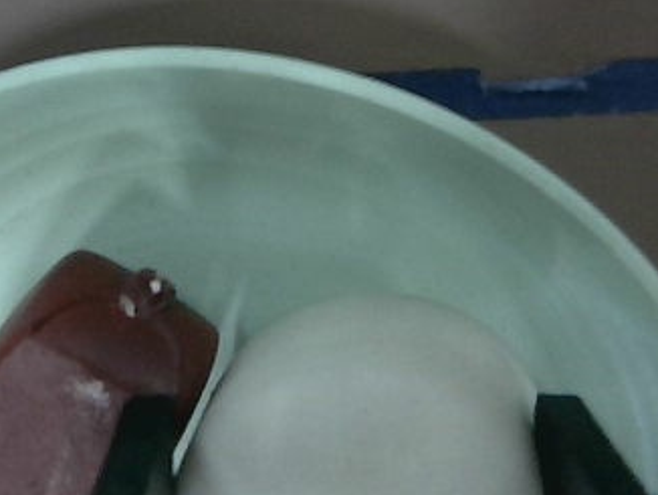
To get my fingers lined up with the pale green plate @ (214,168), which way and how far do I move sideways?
0.024 m left

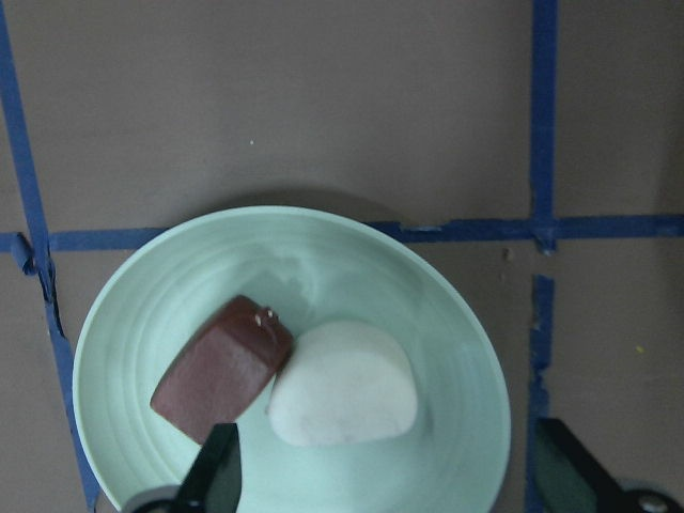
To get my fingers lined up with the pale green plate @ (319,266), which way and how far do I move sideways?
0.025 m left

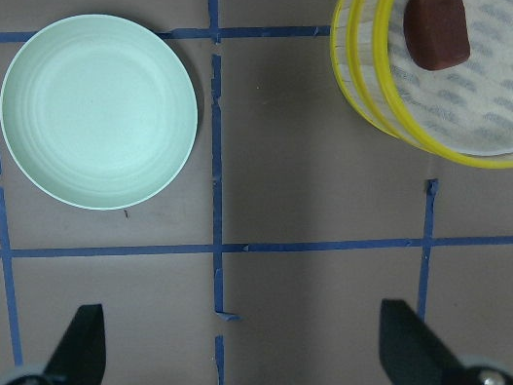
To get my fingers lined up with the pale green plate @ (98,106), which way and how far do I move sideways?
0.127 m left

